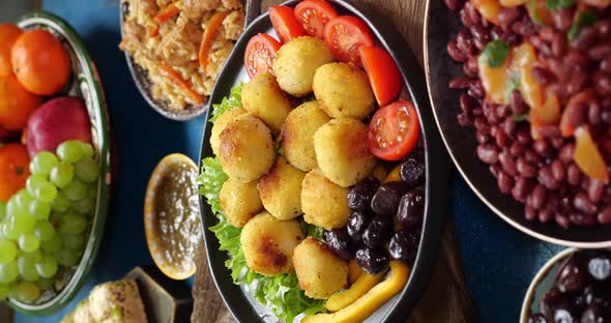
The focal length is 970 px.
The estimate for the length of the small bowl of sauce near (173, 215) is 11.3 cm.
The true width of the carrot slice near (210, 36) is 1.0 cm.
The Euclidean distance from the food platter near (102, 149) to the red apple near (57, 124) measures 5.4 cm.
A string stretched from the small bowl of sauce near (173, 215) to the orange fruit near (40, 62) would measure 22.2 cm.
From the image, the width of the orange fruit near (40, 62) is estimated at 6.9 cm.
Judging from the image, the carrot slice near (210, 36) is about 4.8 cm long.
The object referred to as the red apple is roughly 6.6 cm long.
